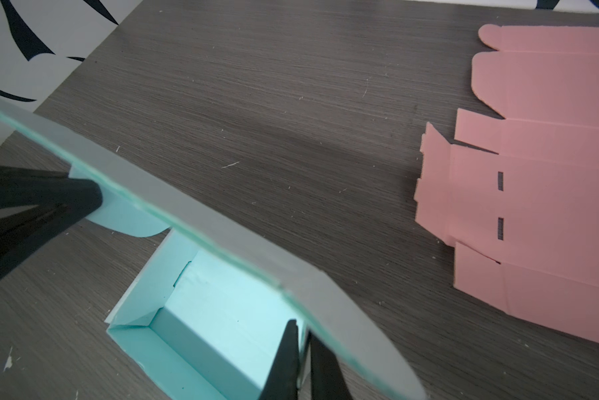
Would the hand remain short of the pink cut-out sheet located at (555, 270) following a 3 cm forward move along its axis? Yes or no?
yes
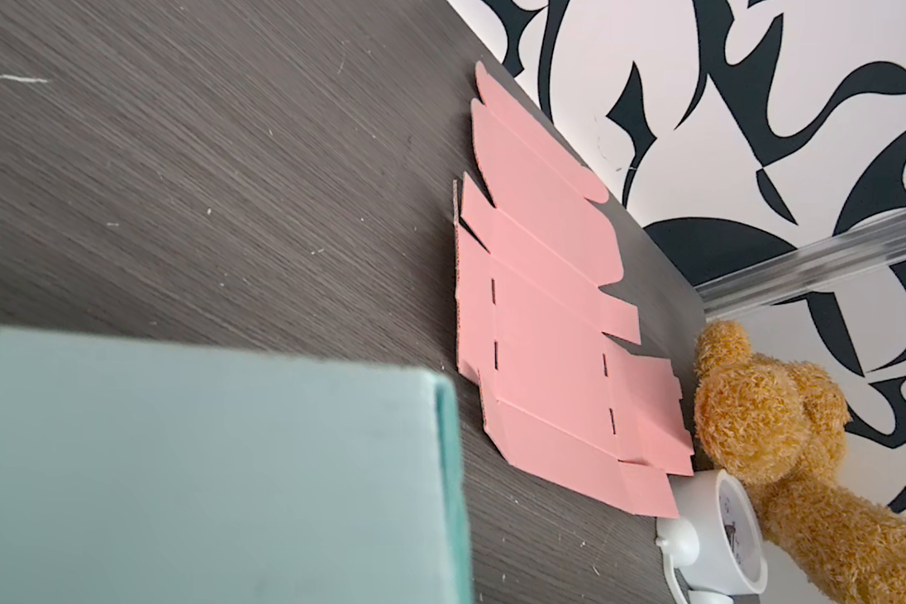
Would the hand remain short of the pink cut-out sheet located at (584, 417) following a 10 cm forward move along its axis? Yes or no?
yes
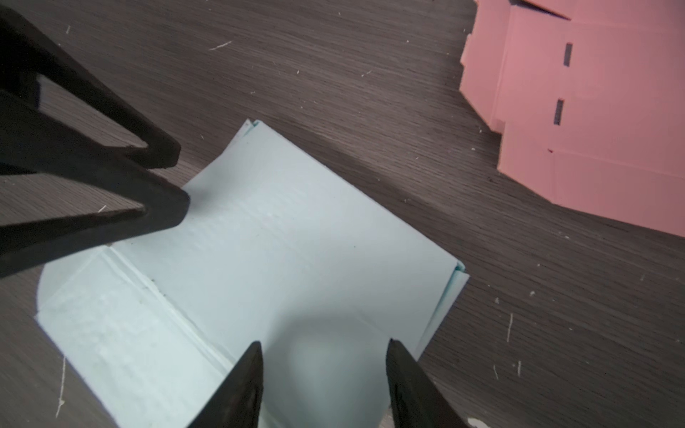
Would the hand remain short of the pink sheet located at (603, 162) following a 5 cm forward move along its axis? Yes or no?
yes
